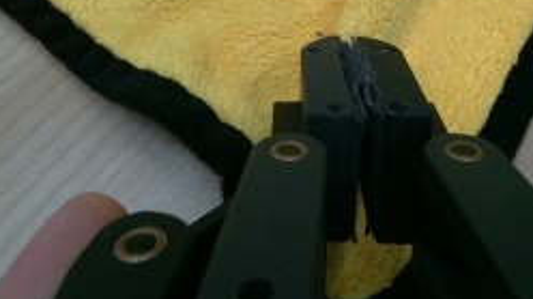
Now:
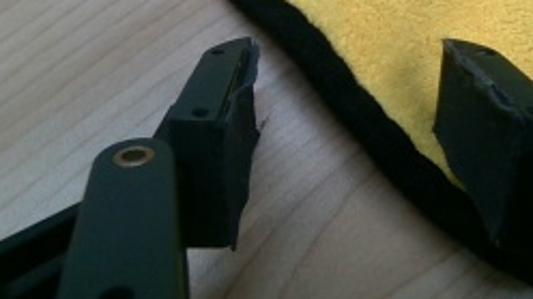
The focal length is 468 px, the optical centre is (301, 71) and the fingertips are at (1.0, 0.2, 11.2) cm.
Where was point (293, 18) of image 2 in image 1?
[149, 83]
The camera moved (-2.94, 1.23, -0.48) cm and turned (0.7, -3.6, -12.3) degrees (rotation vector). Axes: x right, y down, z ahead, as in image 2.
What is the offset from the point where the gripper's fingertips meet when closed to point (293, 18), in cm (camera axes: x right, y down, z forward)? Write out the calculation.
In image 1: (149, 83)
Lens distortion: small
Without the rotation = (149, 83) rotated by (-0.7, 3.6, 12.3) degrees = (181, 59)
Parallax in x = 181 - 293 = -112 px
Pixels from centre = 181 - 301 = -120 px
Depth = (focal length * move right - pixels from centre * move ahead) / parallax = (468 * (-2.94) - (-120) * (-0.48)) / (-112) = (-1375.92 - 57.6) / (-112) = -1433.52 / (-112) = 12.8 cm
Right of the camera = (x - centre x) * depth / focal length = (293 - 301) * 12.8 / 468 = -0.2 cm
Down from the camera = (y - centre y) * depth / focal length = (18 - 71) * 12.8 / 468 = -1.4 cm
From the fingertips = (right, down, depth) - fingertips = (-0.2, -1.4, 12.8) - (1.0, 0.2, 11.2) = (-1.2, -1.6, 1.6) cm
Between the fingers? no
